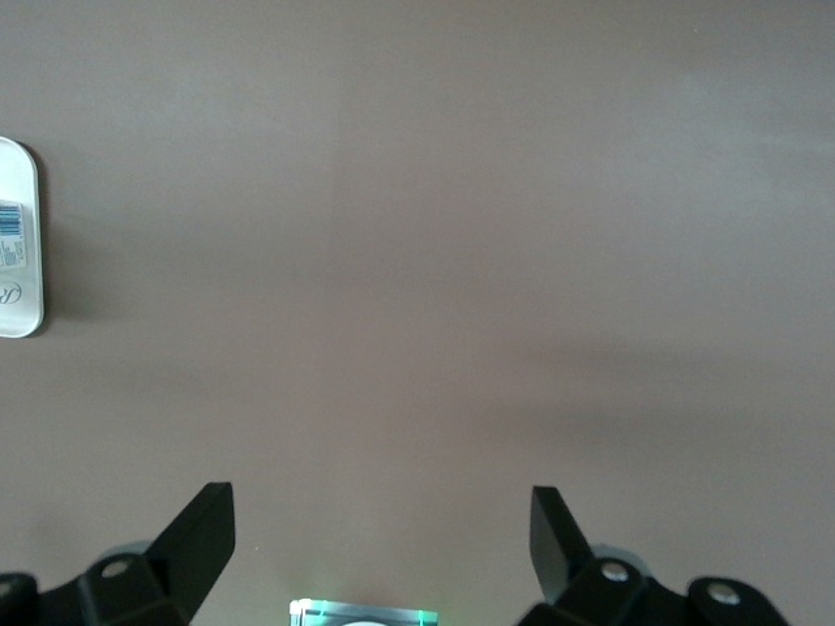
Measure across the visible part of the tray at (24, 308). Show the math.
Real size ≈ 21.1 cm
Opposite edges: (22, 145), (22, 337)
Size in pixels = 337 − 145 = 192 px
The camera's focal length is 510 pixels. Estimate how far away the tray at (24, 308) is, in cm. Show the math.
Depth = focal length × real size ÷ size in pixels = 510 × 21.1 ÷ 192 = 56.0 cm
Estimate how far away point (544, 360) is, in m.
0.59
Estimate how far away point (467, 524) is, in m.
0.63
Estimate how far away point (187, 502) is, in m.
0.63
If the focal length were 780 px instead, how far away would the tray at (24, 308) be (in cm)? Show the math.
Depth = focal length × real size ÷ size in pixels = 780 × 21.1 ÷ 192 = 85.7 cm
